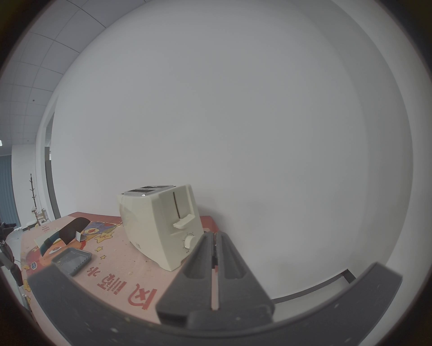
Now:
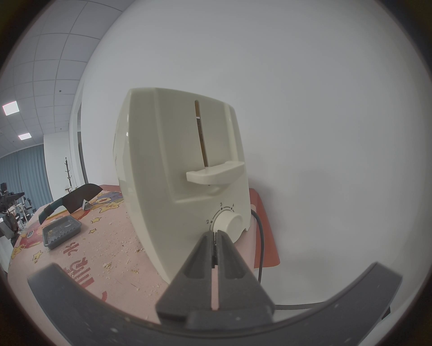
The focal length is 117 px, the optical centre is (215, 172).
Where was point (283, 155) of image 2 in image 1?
[226, 193]
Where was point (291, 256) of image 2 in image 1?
[246, 258]
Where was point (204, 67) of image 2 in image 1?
[172, 127]
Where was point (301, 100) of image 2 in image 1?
[238, 157]
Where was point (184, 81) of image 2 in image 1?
[157, 136]
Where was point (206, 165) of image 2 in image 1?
[179, 218]
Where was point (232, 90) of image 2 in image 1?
[192, 149]
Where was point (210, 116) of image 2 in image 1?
[179, 195]
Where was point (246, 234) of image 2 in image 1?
hidden
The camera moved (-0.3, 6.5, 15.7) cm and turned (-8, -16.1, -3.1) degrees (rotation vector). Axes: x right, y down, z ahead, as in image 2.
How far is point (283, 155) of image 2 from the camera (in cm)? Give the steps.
Match in image 1: (226, 193)
Lens distortion: too large to triangulate
Estimated depth ≈ 25.5 cm
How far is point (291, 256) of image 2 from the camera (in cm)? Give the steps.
Match in image 1: (246, 258)
Lens distortion: too large to triangulate
Estimated depth ≈ 29.1 cm
